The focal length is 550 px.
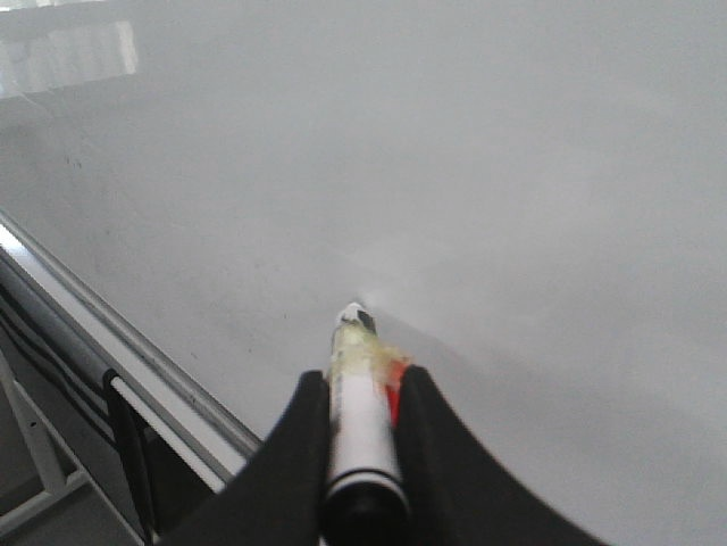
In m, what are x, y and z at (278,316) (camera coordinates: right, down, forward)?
(-0.043, 0.027, 0.267)

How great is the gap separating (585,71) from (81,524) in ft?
4.47

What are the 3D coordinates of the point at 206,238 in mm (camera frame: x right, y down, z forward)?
(-83, -12, 286)

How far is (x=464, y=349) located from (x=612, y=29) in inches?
4.31

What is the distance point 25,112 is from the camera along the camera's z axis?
399 millimetres

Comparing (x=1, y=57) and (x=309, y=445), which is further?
(x=1, y=57)

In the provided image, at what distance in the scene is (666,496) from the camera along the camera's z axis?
164 millimetres

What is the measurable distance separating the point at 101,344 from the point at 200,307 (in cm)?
20.5

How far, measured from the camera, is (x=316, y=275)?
9.26 inches

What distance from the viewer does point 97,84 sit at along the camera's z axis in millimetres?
306

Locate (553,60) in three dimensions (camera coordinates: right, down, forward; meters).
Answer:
(0.046, -0.050, 0.139)

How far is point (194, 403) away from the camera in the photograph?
1.227ft

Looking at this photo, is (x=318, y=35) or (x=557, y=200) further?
(x=318, y=35)

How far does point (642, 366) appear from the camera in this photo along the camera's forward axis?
0.15 metres

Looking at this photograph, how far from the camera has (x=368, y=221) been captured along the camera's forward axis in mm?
202

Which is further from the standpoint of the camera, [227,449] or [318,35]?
[227,449]

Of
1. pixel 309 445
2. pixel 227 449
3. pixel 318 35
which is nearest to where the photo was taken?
pixel 309 445

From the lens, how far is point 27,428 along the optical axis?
1.06 metres

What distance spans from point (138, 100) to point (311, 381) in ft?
0.75

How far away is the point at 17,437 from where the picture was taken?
1.08 metres

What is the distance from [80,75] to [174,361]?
0.613 ft

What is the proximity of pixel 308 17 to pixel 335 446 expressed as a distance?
14.6 cm

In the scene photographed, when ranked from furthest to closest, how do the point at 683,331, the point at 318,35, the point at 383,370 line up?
the point at 318,35 > the point at 683,331 > the point at 383,370
